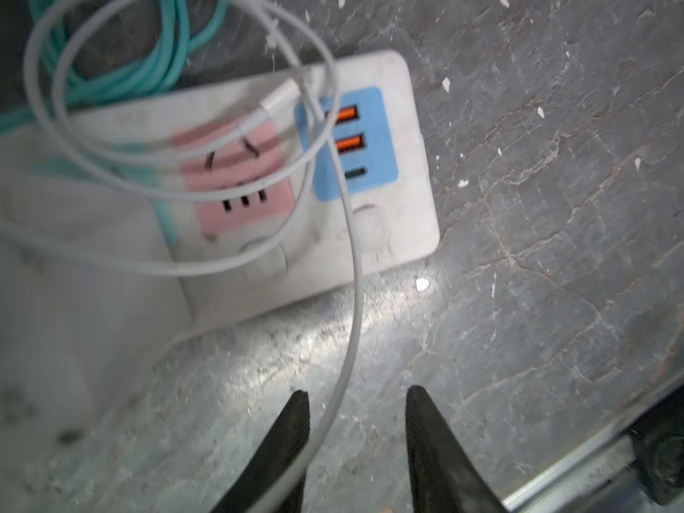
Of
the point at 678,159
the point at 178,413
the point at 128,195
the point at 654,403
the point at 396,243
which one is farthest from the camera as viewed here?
the point at 654,403

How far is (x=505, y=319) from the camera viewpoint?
169 mm

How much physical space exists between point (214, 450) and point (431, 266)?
0.141 m

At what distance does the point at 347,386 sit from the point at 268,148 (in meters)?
0.119

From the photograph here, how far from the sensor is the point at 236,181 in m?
0.103

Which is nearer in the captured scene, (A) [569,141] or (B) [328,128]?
(B) [328,128]

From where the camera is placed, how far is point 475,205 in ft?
0.503

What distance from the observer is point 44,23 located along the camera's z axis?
10.6cm

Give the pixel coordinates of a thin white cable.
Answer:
[357,287]

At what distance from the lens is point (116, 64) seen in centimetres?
11.7

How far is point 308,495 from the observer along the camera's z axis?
0.166m

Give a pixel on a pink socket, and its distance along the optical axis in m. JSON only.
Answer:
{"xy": [240, 178], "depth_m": 0.104}

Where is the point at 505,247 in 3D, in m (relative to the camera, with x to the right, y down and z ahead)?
(0.095, -0.005, 0.161)

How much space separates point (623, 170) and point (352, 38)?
0.590 feet

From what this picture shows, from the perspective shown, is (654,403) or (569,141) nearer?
(569,141)

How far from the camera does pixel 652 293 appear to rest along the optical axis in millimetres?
187

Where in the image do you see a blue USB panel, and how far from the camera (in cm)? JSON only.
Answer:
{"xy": [374, 133], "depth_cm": 10.8}

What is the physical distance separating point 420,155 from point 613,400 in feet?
0.737

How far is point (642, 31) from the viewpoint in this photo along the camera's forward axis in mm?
152

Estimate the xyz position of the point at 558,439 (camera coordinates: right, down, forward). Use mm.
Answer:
(149, 116, 193)
